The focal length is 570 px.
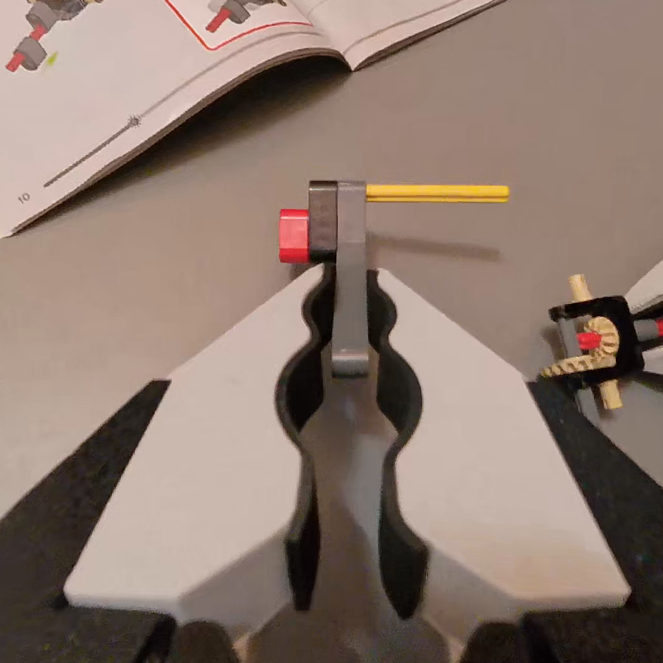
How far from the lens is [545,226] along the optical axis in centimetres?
19.3

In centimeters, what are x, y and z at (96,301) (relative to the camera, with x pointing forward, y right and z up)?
(16.1, -6.5, 0.8)

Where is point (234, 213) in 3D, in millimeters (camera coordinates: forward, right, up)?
(177, -30, 37)

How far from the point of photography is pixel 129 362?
156 millimetres

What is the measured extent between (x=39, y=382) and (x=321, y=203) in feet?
0.290

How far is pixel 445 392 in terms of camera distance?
3.70 inches

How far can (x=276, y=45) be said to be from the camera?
0.176 meters

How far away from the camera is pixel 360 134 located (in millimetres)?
196

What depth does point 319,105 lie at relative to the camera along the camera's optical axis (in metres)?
0.197

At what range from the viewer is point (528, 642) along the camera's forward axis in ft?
0.199

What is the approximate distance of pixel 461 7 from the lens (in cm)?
22.3

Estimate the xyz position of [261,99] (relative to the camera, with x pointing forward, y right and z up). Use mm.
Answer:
(195, -24, 79)

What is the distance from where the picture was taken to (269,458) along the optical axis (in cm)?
8.2
